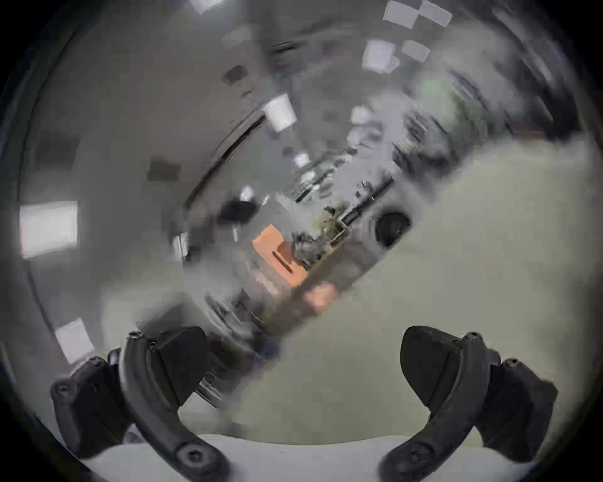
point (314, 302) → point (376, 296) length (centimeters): 101.2
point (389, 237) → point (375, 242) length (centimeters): 12.9
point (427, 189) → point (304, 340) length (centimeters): 161.6
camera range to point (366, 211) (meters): 1.360
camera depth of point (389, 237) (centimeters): 137.9
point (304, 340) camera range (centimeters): 84.0
